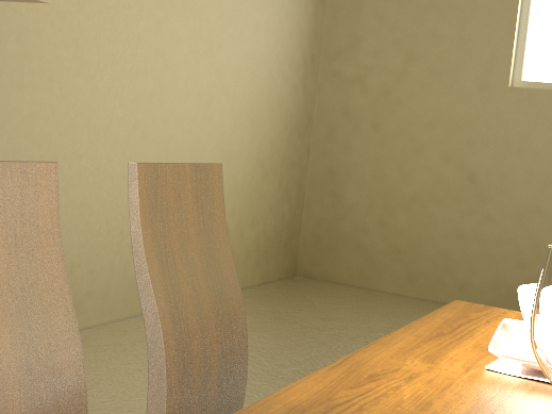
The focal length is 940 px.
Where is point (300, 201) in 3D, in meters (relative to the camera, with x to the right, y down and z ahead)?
(0.18, -0.04, 7.03)

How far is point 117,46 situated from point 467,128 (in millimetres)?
2942

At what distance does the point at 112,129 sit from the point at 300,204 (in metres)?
2.65

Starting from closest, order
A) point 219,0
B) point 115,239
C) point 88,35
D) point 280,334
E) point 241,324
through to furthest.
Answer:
point 241,324
point 88,35
point 115,239
point 280,334
point 219,0

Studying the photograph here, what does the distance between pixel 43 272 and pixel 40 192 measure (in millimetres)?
116

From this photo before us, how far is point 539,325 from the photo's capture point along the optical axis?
33.8 inches

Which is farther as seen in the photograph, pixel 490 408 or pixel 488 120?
pixel 488 120

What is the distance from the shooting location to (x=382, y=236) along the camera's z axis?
6.88 m

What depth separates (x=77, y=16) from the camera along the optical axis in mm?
4215

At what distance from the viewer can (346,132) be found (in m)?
6.96

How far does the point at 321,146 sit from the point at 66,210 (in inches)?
119

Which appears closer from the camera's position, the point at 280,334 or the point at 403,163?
the point at 280,334

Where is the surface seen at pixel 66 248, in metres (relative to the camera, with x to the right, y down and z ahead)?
(-0.99, 0.20, 4.40)

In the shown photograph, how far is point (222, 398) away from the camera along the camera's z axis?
1.80 metres

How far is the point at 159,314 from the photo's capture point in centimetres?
158

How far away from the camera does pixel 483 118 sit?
6561mm

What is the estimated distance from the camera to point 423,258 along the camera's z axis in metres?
6.77

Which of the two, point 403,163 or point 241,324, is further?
point 403,163

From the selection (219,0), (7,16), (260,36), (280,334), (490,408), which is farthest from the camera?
(260,36)

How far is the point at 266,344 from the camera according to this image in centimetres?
484

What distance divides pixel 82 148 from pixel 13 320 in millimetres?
3239

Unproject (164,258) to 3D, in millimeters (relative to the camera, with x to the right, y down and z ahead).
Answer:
(-195, 89, 1642)

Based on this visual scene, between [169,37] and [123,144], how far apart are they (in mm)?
675
